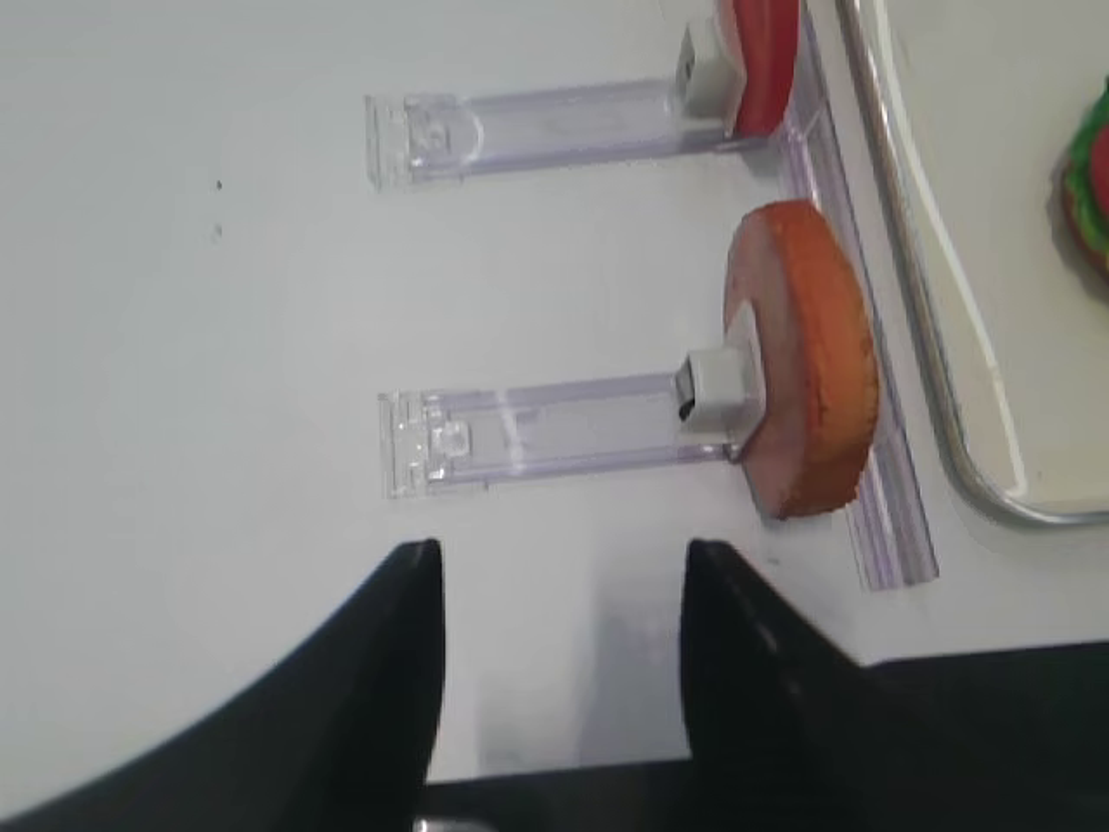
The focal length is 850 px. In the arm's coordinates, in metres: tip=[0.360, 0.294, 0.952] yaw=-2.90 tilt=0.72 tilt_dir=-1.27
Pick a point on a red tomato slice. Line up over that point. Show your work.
Red tomato slice: at (765, 51)
Spot straight below the gripper: (583, 635)
Error right in the picture ≈ 0.066 m
Error up in the picture ≈ 0.186 m
Picture right, in the arm's axes = (cos(yaw), sin(yaw)) = (cos(-2.90), sin(-2.90)) = (-0.971, -0.239)
Picture up, in the arm's axes = (-sin(yaw), cos(yaw)) = (0.239, -0.971)
Move = error right * picture right + error up * picture up = 0.066 * (-0.971, -0.239) + 0.186 * (0.239, -0.971) = (-0.020, -0.196) m
Goal = tip + move = (0.360, 0.294) + (-0.020, -0.196) = (0.340, 0.098) m
Length of the move = sqrt((-0.020)^2 + (-0.196)^2) = 0.197 m
Lined up before the move (within 0.02 m)? 0.197 >= 0.02, so no
